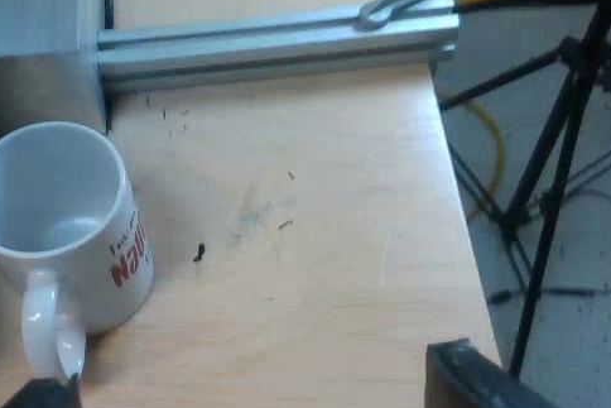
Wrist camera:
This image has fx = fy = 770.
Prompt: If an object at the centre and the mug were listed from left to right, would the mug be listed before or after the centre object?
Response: before

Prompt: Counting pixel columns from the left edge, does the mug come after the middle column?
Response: no

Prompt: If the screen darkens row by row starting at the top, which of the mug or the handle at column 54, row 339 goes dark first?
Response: the mug

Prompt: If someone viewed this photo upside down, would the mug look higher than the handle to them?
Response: no

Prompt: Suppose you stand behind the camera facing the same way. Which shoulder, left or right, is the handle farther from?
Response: right

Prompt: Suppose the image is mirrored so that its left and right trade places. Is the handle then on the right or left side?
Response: right

